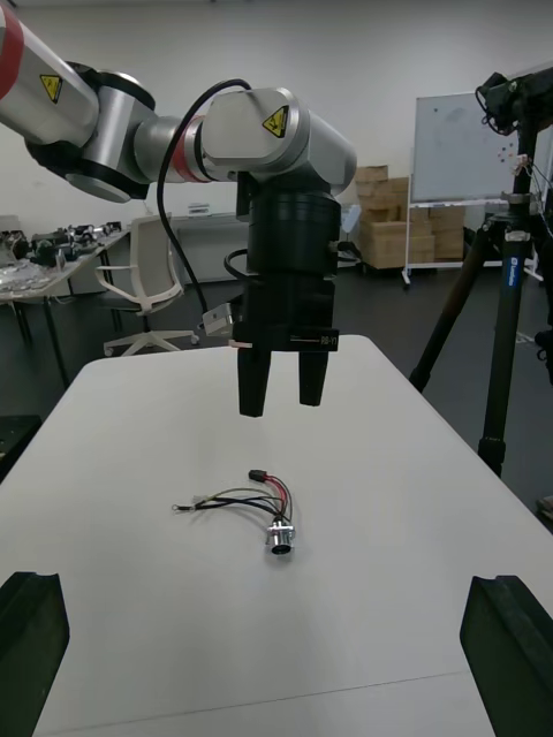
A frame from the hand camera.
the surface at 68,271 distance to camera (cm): 251.3
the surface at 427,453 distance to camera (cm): 68.4
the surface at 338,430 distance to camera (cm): 76.3
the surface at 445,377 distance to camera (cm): 262.4
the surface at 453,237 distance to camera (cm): 450.6
